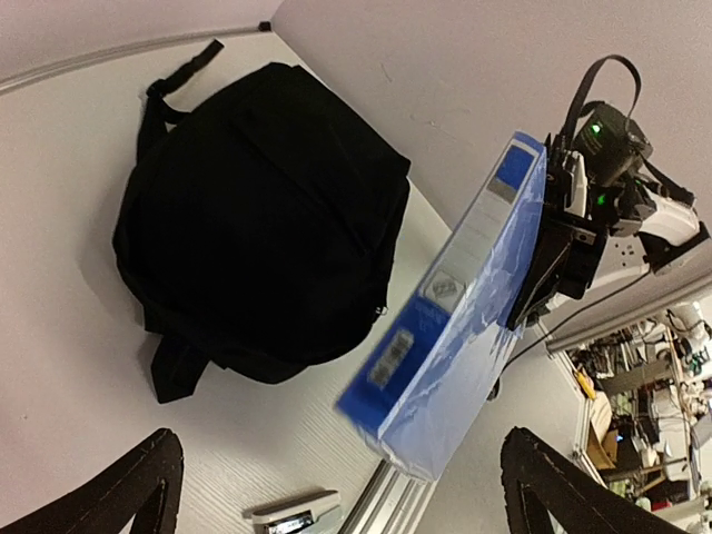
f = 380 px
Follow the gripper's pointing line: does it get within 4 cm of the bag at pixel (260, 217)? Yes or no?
no
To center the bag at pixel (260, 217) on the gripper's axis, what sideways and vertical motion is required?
8.5 cm left; 3.2 cm down
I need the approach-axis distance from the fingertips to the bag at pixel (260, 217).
28.4 cm
